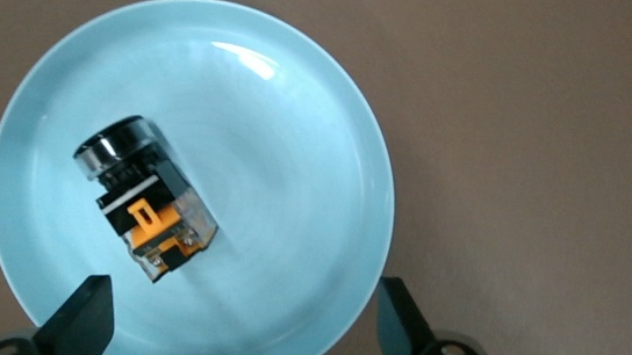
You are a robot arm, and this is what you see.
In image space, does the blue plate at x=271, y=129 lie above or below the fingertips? above
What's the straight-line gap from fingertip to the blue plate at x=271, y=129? approximately 0.082 metres
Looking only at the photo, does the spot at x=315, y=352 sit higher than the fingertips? no
